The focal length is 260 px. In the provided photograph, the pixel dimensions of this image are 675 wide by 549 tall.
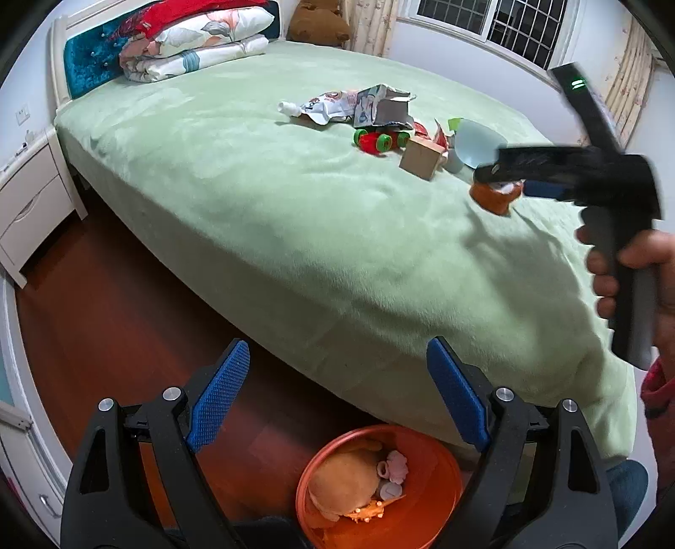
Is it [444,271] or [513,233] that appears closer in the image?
[444,271]

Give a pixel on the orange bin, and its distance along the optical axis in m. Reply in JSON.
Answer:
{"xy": [439, 465], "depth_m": 0.308}

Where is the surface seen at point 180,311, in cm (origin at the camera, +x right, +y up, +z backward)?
(-43.0, -8.1, -60.2)

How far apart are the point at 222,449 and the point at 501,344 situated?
55.7cm

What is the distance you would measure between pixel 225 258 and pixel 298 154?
0.13 metres

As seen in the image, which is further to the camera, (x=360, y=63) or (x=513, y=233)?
(x=360, y=63)

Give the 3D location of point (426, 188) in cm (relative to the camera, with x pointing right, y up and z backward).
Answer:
(8.4, 9.0, -23.6)

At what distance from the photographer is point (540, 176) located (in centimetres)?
12.0

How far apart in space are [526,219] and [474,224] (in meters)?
0.09

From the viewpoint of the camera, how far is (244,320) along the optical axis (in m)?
0.32

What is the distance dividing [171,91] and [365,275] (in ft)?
2.26

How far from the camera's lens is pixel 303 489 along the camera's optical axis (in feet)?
0.78

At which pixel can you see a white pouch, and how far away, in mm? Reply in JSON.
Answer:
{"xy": [321, 106], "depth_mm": 272}

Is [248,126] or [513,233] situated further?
[248,126]

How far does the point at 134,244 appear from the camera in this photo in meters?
0.70

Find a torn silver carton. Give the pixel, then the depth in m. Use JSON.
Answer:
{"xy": [382, 108], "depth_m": 0.244}

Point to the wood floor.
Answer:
(106, 304)

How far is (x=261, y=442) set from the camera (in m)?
0.46

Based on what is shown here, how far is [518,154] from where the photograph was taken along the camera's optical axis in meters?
0.13

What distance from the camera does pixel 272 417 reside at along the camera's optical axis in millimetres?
497

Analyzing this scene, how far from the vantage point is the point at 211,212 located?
0.22 metres
